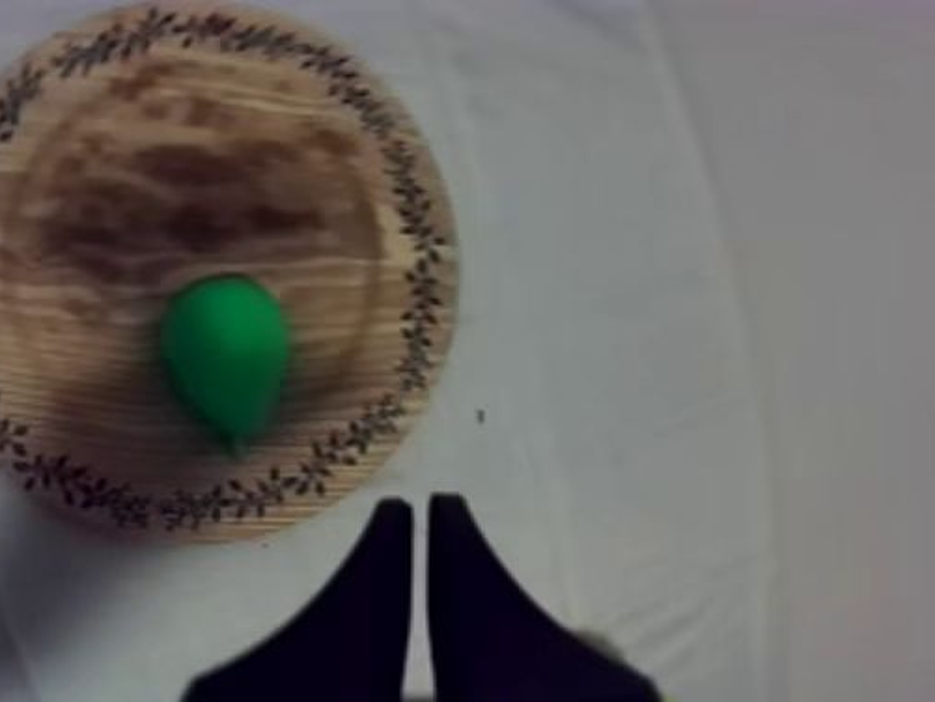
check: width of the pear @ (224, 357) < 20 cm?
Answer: Yes
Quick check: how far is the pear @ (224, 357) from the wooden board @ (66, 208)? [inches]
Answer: Approximately 5.0 in
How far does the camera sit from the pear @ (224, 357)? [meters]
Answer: Approximately 0.326 m
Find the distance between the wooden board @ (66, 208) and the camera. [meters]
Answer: Approximately 0.339 m
